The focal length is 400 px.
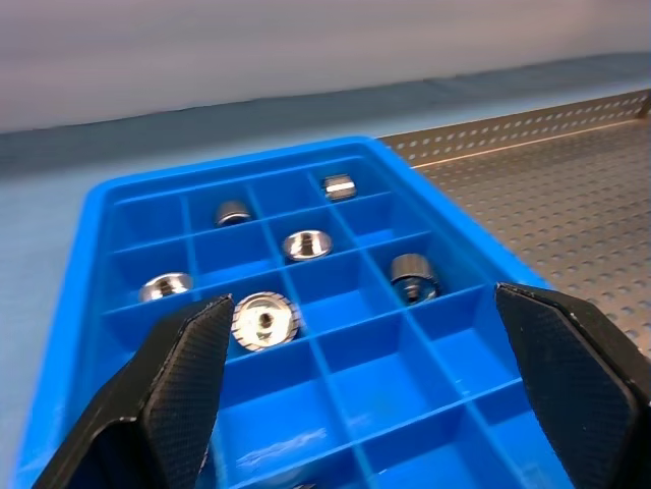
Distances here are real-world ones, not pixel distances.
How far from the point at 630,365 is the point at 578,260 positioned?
1.004 feet

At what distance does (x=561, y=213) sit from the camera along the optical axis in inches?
14.97

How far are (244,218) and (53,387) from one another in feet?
0.551

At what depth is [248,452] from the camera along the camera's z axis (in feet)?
0.660

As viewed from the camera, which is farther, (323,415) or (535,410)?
(323,415)

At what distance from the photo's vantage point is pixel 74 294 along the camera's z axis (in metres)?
0.202

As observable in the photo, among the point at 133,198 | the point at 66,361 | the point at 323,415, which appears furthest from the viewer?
the point at 133,198

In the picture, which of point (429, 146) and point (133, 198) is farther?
point (429, 146)

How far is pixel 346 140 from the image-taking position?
341mm

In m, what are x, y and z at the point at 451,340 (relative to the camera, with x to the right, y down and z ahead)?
(0.078, 0.058, 0.249)

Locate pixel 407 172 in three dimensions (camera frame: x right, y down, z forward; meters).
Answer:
(0.063, -0.058, 0.312)

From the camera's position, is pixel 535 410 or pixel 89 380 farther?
pixel 89 380

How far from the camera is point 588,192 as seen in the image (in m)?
0.408

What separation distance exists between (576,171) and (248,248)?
375 mm

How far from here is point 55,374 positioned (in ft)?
0.552

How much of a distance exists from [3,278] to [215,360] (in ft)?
1.026

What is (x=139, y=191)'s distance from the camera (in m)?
0.290

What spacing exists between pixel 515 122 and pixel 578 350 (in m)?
0.477

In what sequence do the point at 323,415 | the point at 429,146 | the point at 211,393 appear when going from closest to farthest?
the point at 211,393, the point at 323,415, the point at 429,146

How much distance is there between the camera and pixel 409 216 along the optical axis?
1.001 feet

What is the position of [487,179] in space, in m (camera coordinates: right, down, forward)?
(0.174, -0.073, 0.429)

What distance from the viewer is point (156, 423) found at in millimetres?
62

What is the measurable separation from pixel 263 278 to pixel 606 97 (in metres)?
0.535
